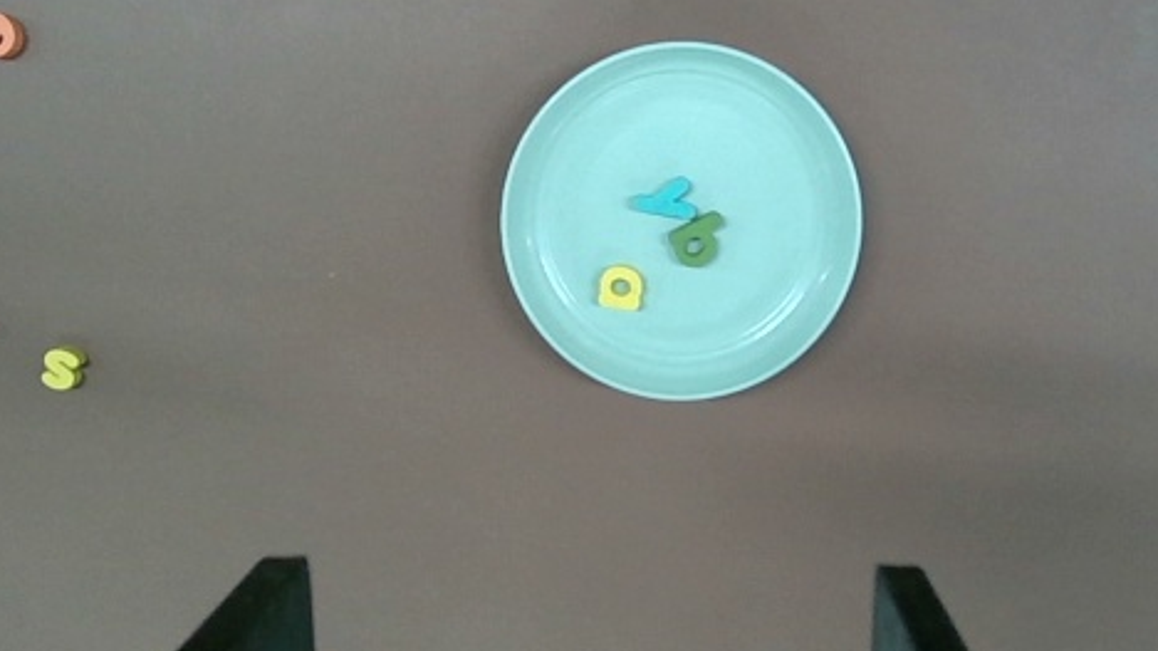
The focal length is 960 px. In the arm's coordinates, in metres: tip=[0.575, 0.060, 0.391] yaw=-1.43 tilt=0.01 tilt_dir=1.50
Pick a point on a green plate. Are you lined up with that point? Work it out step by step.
Green plate: pixel (770, 169)
Going straight down, the gripper lands at: (648, 264)
Offset right in the image: about 0.070 m
Offset up in the image: about 0.054 m
Image right, in the arm's axes = (cos(yaw), sin(yaw)) = (cos(-1.43), sin(-1.43)) = (0.140, -0.990)
Image up, in the arm's axes = (-sin(yaw), cos(yaw)) = (0.990, 0.140)
Move = offset right * image right + offset up * image up = 0.070 * (0.140, -0.990) + 0.054 * (0.990, 0.140) = (0.063, -0.062) m
New position = tip + move = (0.575, 0.060) + (0.063, -0.062) = (0.638, -0.002) m
Distance to move = sqrt(0.063^2 + (-0.062)^2) = 0.088 m
Lined up (within 0.02 m)? 0.088 >= 0.02, so no
